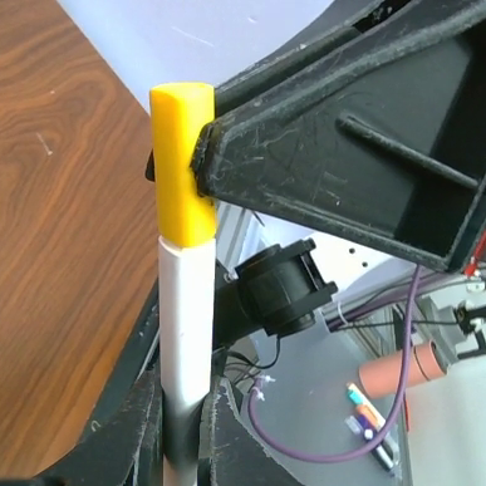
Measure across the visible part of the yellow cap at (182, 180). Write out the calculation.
True size: about 3.2 cm
Edge pixels: (181, 83), (183, 246)
Size in the image = sqrt((183 - 181)^2 + (246 - 83)^2) = 163 px
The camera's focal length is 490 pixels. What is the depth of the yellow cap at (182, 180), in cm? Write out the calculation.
Depth = focal length * true size / size in the image = 490 * 3.2 / 163 = 9.6 cm
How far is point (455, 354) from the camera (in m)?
1.42
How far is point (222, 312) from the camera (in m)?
0.53
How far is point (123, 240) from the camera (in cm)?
51.9
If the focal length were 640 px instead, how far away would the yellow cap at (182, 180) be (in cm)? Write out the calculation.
Depth = focal length * true size / size in the image = 640 * 3.2 / 163 = 12.6 cm
